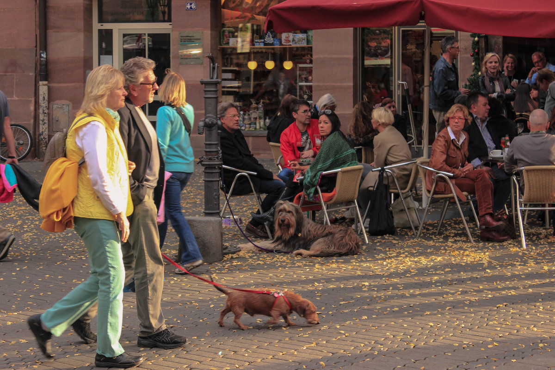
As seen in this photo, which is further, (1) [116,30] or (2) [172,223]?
(1) [116,30]

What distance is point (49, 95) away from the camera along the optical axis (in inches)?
1310

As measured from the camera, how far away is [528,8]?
51.9ft

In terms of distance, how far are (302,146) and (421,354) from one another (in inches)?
375

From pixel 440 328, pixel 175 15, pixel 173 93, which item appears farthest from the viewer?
pixel 175 15

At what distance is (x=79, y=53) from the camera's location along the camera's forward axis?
32906 millimetres

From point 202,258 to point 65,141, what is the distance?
18.7 feet

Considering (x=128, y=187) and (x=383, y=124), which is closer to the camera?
(x=128, y=187)

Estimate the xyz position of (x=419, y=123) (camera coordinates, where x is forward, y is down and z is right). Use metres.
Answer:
(31.47, -1.33, 3.05)

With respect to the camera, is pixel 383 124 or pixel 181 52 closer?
pixel 383 124

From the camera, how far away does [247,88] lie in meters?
33.2

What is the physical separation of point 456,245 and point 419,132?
15791mm

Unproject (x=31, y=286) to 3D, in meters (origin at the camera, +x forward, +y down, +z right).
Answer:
(12.67, 0.88, -2.13)

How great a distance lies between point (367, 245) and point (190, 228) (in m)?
2.73

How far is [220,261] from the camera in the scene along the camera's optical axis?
14.5 meters

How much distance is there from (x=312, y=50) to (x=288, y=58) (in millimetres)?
1777

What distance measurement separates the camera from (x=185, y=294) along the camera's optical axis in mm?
12016

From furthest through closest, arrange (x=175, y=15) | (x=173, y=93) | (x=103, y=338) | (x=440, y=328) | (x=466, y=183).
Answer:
(x=175, y=15) → (x=466, y=183) → (x=173, y=93) → (x=440, y=328) → (x=103, y=338)

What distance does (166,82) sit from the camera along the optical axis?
525 inches

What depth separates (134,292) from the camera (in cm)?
1162

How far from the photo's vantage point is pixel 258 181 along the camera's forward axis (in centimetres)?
1752

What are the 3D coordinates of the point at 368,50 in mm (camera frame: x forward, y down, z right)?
(31469, -2905, 1968)

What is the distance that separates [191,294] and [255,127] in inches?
827
